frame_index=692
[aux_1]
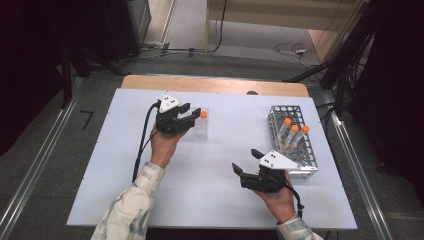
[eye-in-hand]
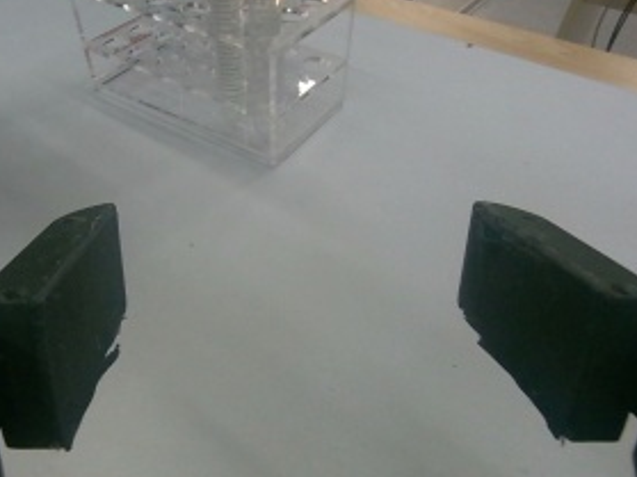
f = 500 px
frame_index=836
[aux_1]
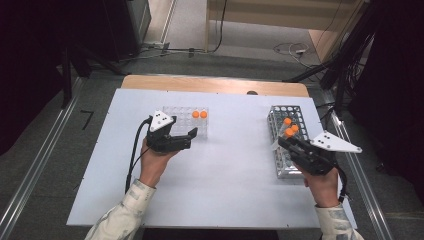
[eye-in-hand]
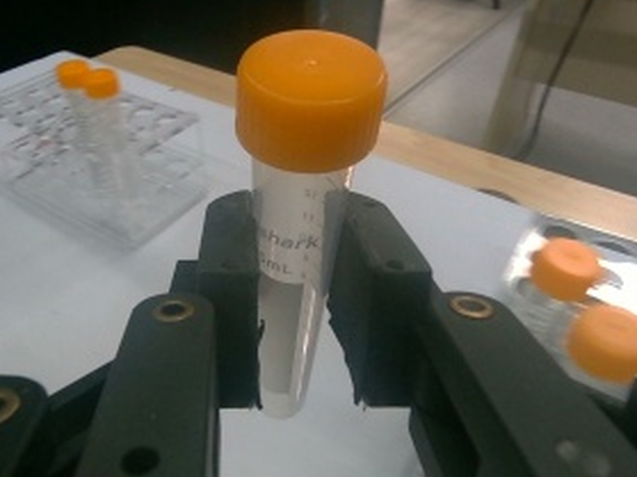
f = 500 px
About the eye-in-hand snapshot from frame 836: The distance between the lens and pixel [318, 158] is 63 mm.
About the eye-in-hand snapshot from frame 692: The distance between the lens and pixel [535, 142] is 318 mm.
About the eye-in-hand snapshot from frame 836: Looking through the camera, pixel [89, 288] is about 312 mm away.
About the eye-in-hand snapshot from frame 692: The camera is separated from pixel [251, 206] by 262 mm.
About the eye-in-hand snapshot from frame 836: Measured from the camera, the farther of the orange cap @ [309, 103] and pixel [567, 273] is pixel [567, 273].
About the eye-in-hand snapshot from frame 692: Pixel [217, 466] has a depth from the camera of 171 mm.
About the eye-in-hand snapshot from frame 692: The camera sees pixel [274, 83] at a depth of 250 mm.
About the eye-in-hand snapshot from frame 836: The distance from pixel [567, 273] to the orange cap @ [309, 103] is 138 mm.
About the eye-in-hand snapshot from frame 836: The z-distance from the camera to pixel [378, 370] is 82 mm.
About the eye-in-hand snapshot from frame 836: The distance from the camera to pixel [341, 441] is 252 mm.
